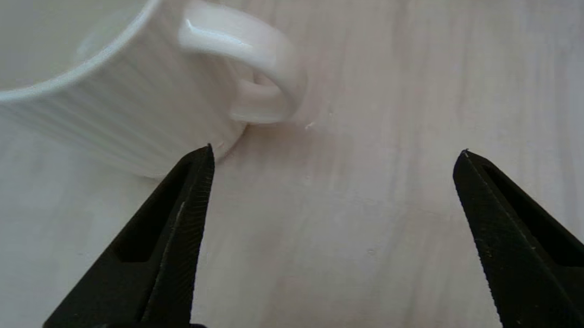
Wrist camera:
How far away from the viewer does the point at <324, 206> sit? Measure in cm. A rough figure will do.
17 centimetres.
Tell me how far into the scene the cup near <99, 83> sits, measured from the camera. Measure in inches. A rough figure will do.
4 inches.
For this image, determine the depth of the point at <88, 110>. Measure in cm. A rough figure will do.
11 centimetres.
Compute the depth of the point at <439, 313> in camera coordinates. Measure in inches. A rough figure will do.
6 inches.
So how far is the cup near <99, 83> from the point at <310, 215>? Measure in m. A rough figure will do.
0.11 metres.
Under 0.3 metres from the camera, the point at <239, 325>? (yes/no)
Yes.
